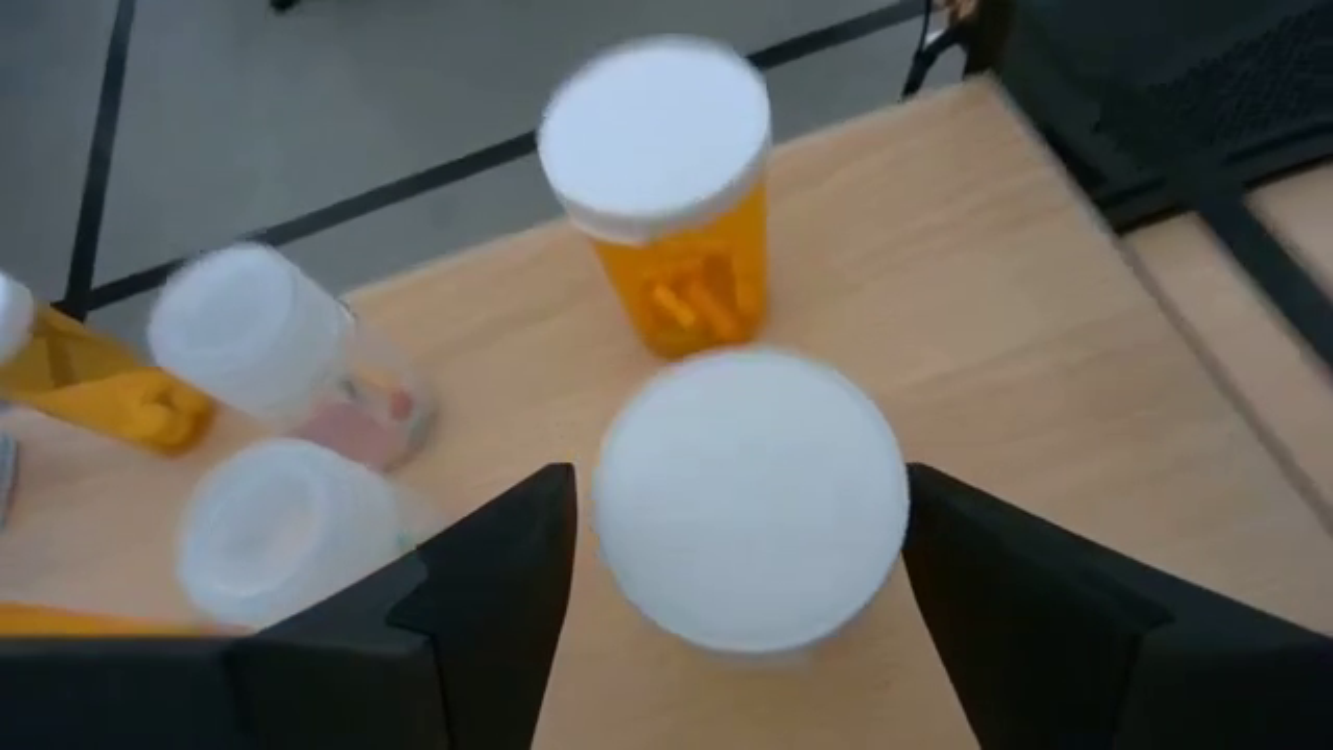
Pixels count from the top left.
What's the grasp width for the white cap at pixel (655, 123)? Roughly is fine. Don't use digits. four centimetres
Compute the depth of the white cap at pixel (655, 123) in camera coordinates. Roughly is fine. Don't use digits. twelve centimetres
